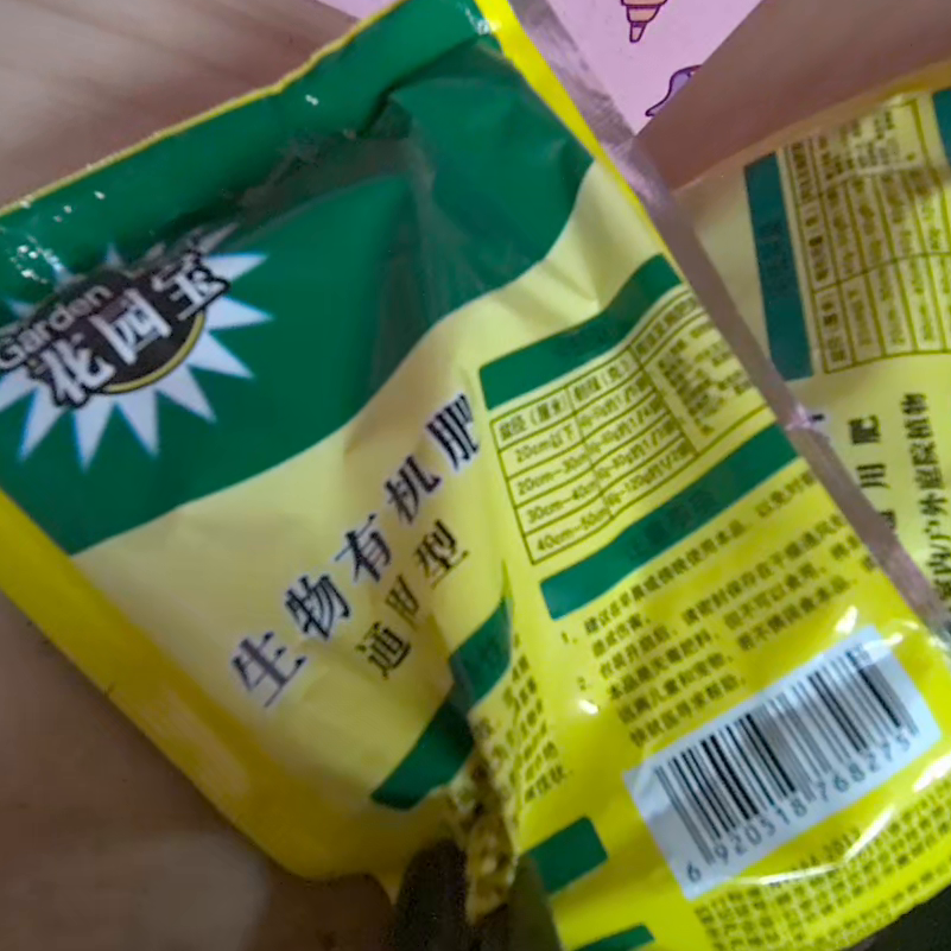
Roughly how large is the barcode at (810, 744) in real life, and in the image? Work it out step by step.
Physical span ≈ 3.4 cm
Edge pixels: (655, 839), (913, 683)
Span in pixels = sqrt((913 - 655)^2 + (839 - 683)^2) = 301 px
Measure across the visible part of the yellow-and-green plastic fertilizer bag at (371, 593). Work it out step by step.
Physical span ≈ 7.9 cm
Edge pixels: (159, 746), (727, 338)
Span in pixels = sqrt((727 - 159)^2 + (746 - 338)^2) = 699 px
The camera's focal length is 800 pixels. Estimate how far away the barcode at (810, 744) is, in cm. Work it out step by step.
Depth = focal length * physical span / span in pixels = 800 * 3.4 / 301 = 9.0 cm
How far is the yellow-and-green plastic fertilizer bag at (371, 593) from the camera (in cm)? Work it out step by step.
Depth = focal length * physical span / span in pixels = 800 * 7.9 / 699 = 9.0 cm
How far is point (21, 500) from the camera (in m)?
0.086
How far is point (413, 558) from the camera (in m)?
0.088
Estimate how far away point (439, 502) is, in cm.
8.8
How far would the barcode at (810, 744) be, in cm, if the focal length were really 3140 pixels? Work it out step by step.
Depth = focal length * physical span / span in pixels = 3140 * 3.4 / 301 = 35.5 cm
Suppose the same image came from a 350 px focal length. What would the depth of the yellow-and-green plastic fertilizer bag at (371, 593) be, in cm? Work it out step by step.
Depth = focal length * physical span / span in pixels = 350 * 7.9 / 699 = 4.0 cm
